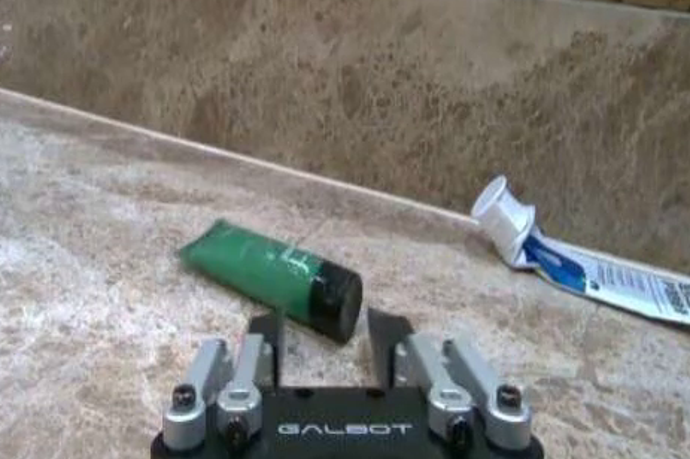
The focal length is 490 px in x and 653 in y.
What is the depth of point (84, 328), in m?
0.219
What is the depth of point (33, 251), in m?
0.266
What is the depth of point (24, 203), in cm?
31.0
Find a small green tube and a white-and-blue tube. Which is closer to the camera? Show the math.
Small green tube: pixel (263, 268), depth ≈ 24.1 cm
White-and-blue tube: pixel (613, 271), depth ≈ 30.3 cm
Depths: 24.1 < 30.3
Closer: small green tube
